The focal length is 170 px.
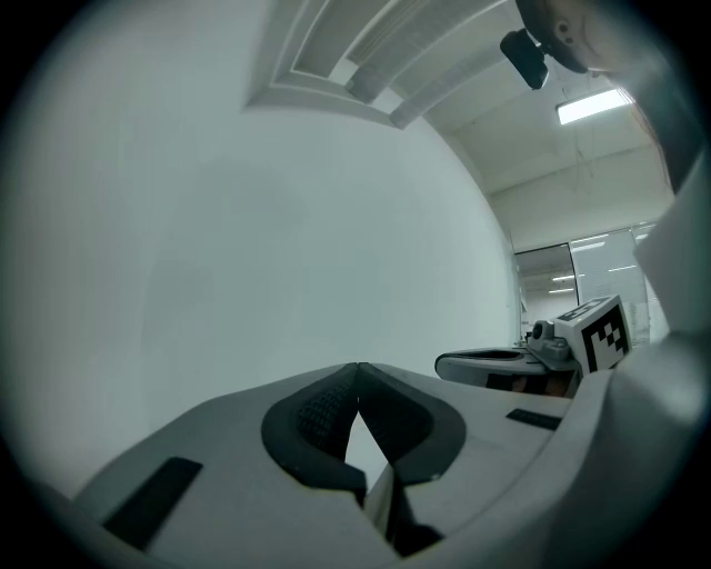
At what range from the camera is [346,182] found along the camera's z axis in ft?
1.347

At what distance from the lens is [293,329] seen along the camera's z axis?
11.61 inches

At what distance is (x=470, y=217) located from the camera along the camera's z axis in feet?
3.243

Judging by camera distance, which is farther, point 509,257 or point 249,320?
point 509,257

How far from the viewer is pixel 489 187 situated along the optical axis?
2342 mm

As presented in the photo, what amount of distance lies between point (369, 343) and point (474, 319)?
0.704 m

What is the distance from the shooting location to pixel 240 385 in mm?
229

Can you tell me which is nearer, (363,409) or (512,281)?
(363,409)

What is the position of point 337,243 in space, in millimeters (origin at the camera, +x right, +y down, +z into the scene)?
(-43, -88, 370)

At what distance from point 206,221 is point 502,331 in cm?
187.9

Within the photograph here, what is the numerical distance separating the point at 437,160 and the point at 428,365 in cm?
111.6

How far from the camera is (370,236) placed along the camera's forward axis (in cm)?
42.8

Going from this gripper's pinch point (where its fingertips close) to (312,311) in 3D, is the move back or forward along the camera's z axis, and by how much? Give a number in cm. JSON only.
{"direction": "forward", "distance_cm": 21.0}

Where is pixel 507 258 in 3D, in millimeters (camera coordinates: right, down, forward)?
(2008, -330, 1779)

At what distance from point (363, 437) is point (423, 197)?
0.849 meters

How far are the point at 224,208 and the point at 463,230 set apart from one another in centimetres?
105.5

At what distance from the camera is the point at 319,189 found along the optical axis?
36.4 cm

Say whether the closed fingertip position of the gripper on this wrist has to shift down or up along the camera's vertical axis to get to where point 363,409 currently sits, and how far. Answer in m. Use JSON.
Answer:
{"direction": "down", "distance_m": 0.028}

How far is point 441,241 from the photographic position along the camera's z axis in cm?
64.7

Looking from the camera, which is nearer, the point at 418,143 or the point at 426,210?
the point at 426,210

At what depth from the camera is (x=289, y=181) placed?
325 millimetres

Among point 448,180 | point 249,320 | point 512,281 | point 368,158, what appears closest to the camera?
point 249,320

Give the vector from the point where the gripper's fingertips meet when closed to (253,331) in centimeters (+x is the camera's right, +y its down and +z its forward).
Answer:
(-18.5, 3.1, 14.7)

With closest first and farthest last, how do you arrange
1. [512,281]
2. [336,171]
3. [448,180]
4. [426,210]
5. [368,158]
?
[336,171] < [368,158] < [426,210] < [448,180] < [512,281]

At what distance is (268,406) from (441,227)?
2.626 ft

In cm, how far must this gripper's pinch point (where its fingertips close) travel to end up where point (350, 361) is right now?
26.5

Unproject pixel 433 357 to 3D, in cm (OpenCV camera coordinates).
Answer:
(26.3, 25.2, 51.2)
